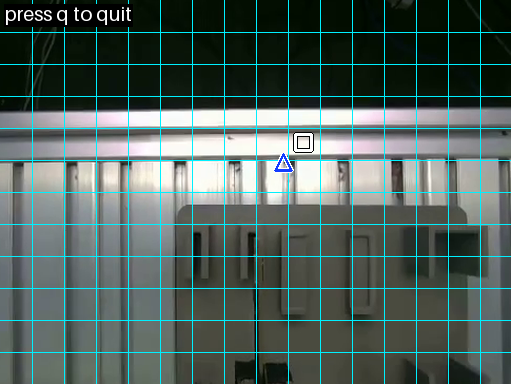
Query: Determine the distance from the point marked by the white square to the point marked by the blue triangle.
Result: A straight line from the point marked by the white square to the point marked by the blue triangle would be 20 mm long.
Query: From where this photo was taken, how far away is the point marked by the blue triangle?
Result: The estimated depth of the point marked by the blue triangle from the camera is 311 mm.
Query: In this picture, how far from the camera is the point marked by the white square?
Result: From the viewpoint of this photo, the point marked by the white square is 313 mm away.
